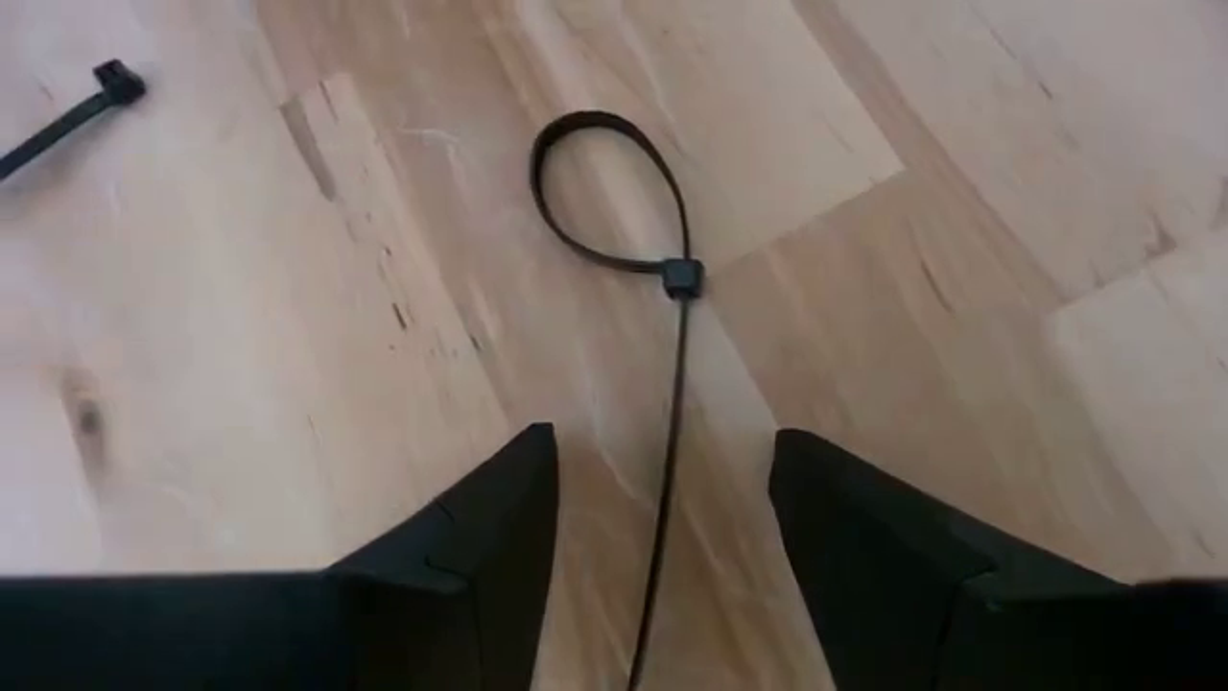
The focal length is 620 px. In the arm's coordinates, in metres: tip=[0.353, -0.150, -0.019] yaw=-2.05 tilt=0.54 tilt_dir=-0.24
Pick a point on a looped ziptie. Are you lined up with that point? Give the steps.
Looped ziptie: at (670, 279)
Where the gripper would land: (676, 460)
Offset right in the image ≈ 0.001 m
Offset up in the image ≈ 0.029 m
Image right, in the arm's axes = (cos(yaw), sin(yaw)) = (cos(-2.05), sin(-2.05)) = (-0.461, -0.887)
Image up, in the arm's axes = (-sin(yaw), cos(yaw)) = (0.887, -0.461)
Move = offset right * image right + offset up * image up = 0.001 * (-0.461, -0.887) + 0.029 * (0.887, -0.461) = (0.025, -0.014) m
Target = tip + move = (0.353, -0.150) + (0.025, -0.014) = (0.378, -0.164) m
Distance to move = sqrt(0.025^2 + (-0.014)^2) = 0.029 m
Lined up (within 0.02 m)? 0.029 >= 0.02, so no
